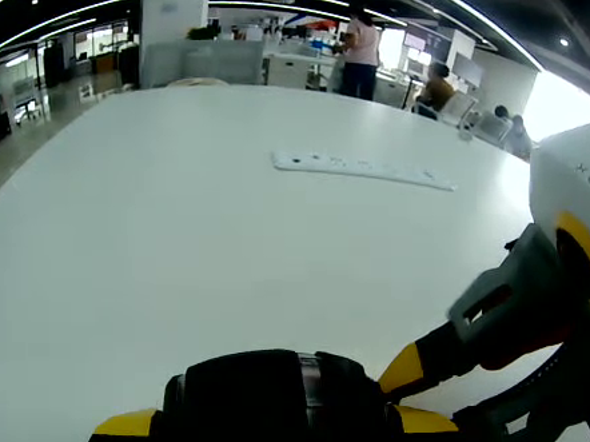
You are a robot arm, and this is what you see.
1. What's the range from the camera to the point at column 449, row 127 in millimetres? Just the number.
977
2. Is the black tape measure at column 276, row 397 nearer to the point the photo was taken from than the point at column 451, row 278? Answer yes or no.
yes
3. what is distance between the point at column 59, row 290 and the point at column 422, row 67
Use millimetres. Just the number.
4030
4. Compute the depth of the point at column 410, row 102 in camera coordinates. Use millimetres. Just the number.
3063
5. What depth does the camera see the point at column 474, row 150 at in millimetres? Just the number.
778
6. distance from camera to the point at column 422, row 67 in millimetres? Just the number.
3067
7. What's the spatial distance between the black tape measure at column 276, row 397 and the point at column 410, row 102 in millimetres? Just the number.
3646
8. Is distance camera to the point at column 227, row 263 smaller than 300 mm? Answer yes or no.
yes
